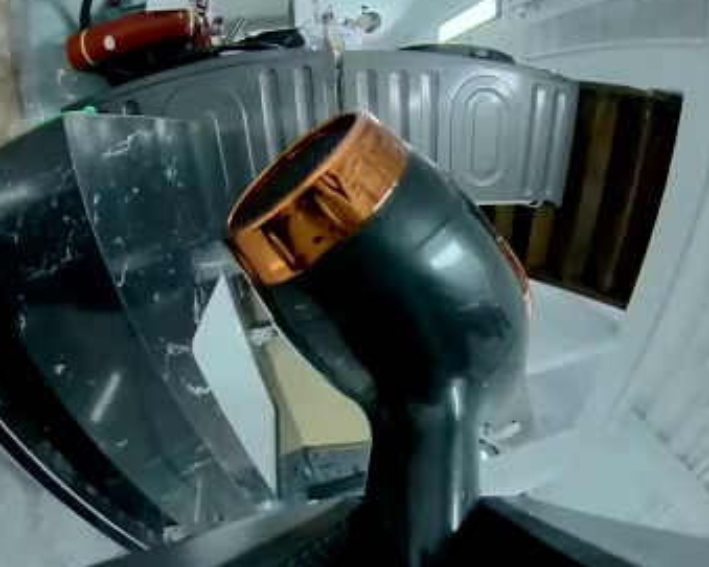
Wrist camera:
> Report the depth value at point x=546, y=285. No need to be exact. Spell it out.
Six feet
> From where this photo was taken, how far away is point x=572, y=268? No need to be exact. Spell it out.
Six feet
> How far into the scene is point x=546, y=281, counting from the camera? No need to be exact. Spell it out.
Six feet
> Which one is less deep in the scene, point x=628, y=283 or point x=705, y=360?
Point x=705, y=360
> How far does point x=595, y=120 lie from the point of view of this shot? No need to be exact. Spell it out.
Five feet
> What's the 3D distance point x=590, y=160 to point x=705, y=360? No need to be exact. Spell it out.
Four feet
> how about point x=590, y=160, is it farther than 11 feet from the camera
Write 1 for yes and 0 for no.
0
